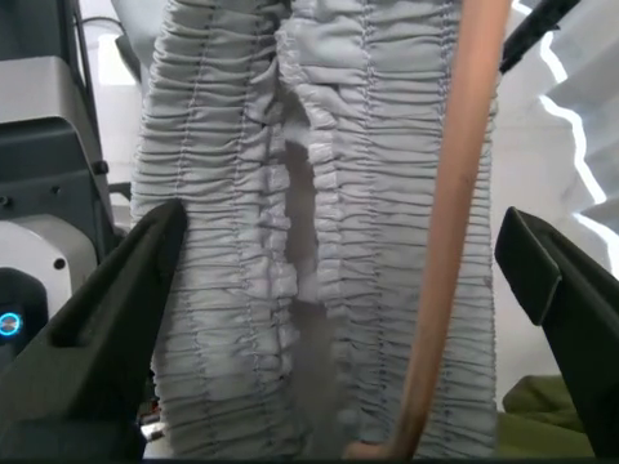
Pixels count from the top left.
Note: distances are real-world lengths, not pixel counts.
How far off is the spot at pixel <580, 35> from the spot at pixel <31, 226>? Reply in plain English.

That's roughly 161 cm.

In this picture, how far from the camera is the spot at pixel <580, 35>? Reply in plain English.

Maybe 132 cm.

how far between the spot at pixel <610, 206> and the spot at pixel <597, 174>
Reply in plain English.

Just about 14 cm.

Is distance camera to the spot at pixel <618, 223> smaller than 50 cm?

Nope

